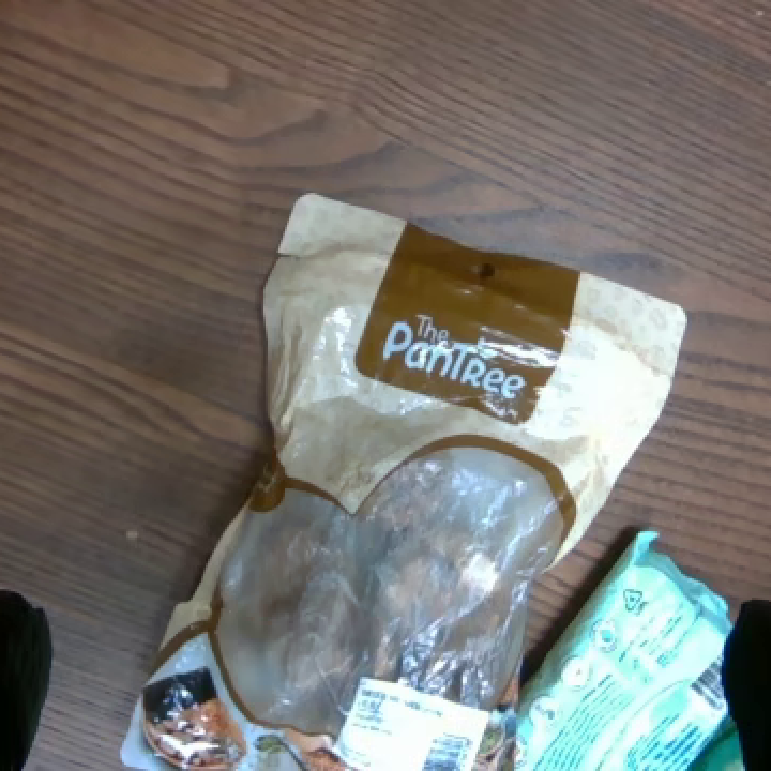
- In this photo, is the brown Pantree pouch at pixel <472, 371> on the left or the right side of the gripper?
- right
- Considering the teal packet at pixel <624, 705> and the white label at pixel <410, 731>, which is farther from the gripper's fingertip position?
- the teal packet
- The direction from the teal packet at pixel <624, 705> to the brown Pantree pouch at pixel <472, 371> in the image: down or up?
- up
